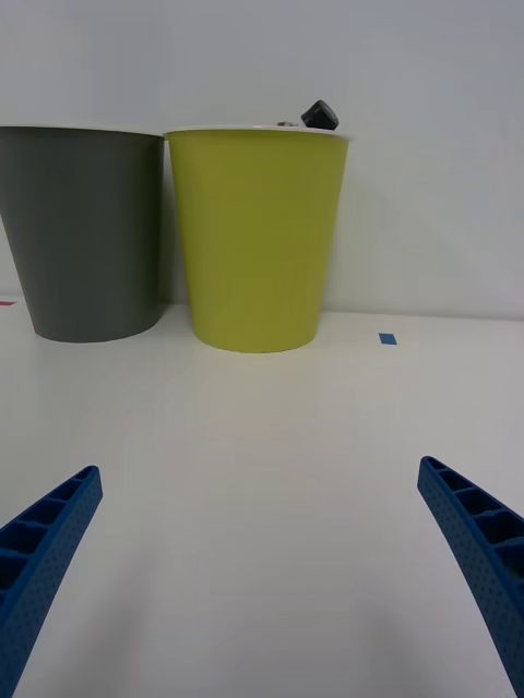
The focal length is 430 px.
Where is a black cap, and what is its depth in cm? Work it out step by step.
Location: (321, 115)
Opposite edges: (310, 108), (330, 130)
Apparent span = √((330 - 310)² + (130 - 108)²) = 30 px
Real span ≈ 2.7 cm
Distance = focal length × real span / apparent span = 430 × 2.7 / 30 = 38.7 cm
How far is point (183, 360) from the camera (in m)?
0.468
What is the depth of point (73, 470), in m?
0.294
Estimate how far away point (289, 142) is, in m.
0.388
